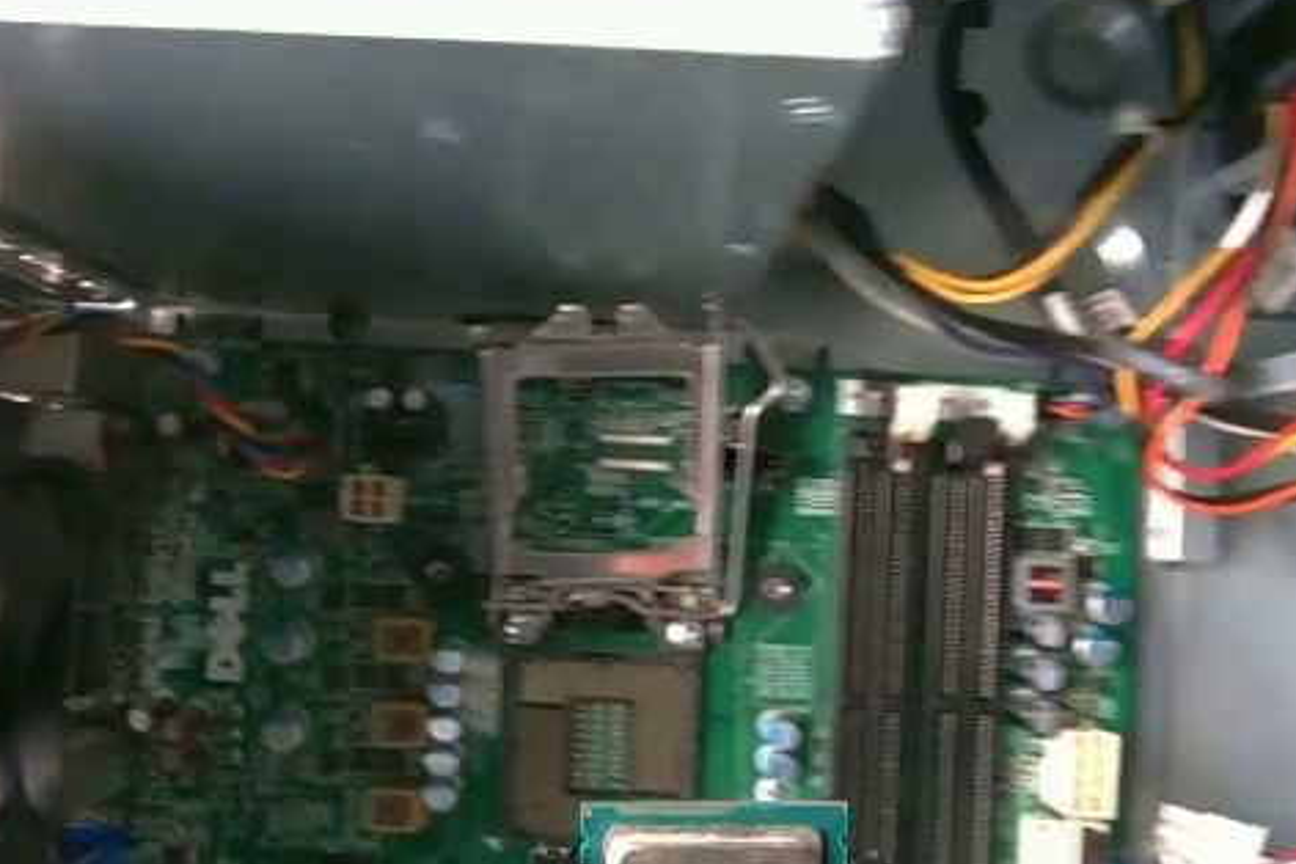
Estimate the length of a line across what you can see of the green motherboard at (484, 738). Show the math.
Physical size ≈ 21.1 cm
Opposite edges: (129, 724), (1119, 764)
Apparent size = sqrt((1119 - 129)^2 + (764 - 724)^2) = 991 px
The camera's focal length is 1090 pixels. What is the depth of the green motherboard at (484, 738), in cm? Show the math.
Depth = focal length * physical size / apparent size = 1090 * 21.1 / 991 = 23.2 cm
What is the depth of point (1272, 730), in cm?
25.6
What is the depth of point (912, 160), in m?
0.256
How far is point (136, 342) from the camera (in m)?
0.232
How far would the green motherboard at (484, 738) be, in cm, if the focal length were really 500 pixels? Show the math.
Depth = focal length * physical size / apparent size = 500 * 21.1 / 991 = 10.6 cm
